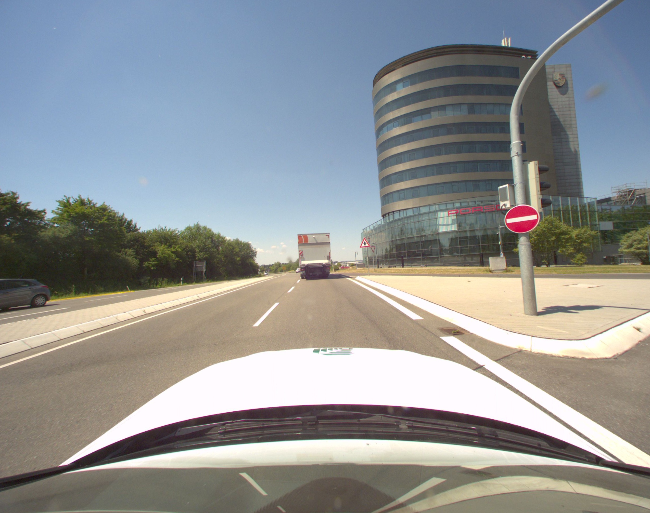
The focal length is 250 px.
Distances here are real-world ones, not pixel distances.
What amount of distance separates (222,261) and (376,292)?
57313 millimetres

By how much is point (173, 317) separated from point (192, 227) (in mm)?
53447

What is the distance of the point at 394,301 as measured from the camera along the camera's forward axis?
8.10 m

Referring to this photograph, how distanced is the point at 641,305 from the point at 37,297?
22.7m

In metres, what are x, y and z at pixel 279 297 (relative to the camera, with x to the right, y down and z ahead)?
(-1.92, 1.71, 10.53)

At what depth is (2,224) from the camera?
76.9 feet

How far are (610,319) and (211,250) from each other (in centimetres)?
5537

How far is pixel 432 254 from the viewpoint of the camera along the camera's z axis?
3628 centimetres

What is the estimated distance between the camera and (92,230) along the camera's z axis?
3140 centimetres

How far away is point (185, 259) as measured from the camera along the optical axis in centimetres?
4443

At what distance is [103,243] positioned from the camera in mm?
30224

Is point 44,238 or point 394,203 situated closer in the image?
point 44,238

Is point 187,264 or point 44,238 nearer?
point 44,238

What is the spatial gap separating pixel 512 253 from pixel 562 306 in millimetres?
33360

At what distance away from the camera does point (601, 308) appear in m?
5.64

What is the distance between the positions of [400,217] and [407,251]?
5.49m

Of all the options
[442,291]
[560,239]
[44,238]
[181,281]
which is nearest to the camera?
[442,291]

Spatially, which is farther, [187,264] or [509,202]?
[187,264]

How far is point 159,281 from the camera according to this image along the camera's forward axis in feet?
118

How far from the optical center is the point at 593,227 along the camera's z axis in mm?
27551

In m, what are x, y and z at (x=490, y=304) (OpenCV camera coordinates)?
(4.37, 1.25, 6.42)

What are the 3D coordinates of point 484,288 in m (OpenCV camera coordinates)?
(6.18, 1.24, 9.47)

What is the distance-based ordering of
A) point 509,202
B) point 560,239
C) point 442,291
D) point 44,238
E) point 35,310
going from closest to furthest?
point 442,291 → point 35,310 → point 44,238 → point 560,239 → point 509,202
